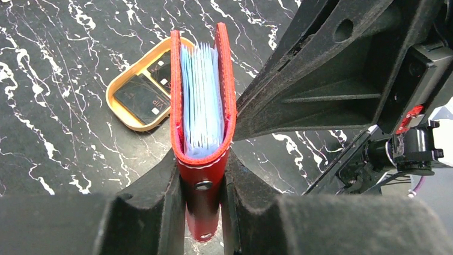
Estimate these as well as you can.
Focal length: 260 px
<question>what's the camera-frame offset from the tan tray at <136, 70> to the dark card at <139, 95> (left/right, up/down, forward/back)?</question>
<answer>Right: 1.0 cm, then down: 4.7 cm, then back: 1.4 cm</answer>
<question>Is the dark card narrow enough for the jaws at an opening of 17 cm? (yes/no)</question>
<answer>Yes</answer>
